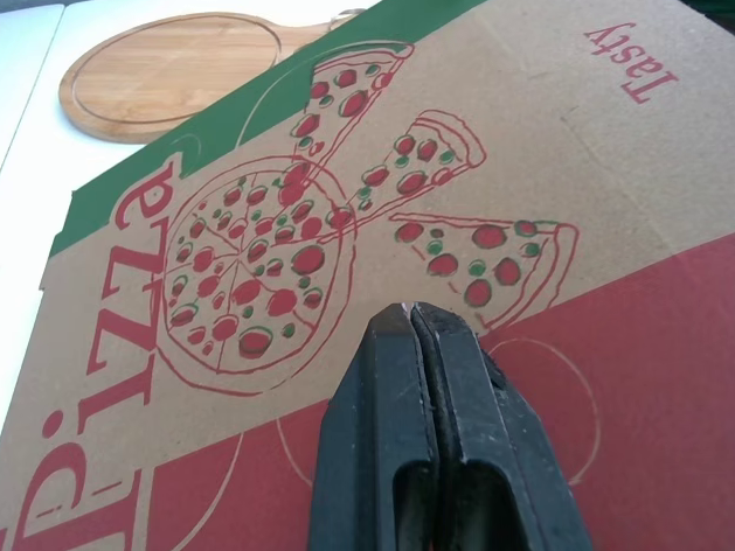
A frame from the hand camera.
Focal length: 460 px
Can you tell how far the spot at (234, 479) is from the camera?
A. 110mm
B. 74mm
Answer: A
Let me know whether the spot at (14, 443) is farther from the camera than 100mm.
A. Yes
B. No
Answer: A
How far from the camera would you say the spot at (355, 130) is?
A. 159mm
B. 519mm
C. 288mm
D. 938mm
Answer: A
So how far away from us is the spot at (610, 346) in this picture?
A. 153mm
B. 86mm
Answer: B
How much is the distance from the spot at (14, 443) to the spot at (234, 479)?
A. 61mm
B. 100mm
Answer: B
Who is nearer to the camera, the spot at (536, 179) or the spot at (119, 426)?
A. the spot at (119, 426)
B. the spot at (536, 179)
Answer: B
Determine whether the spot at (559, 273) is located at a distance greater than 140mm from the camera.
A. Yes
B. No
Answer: B
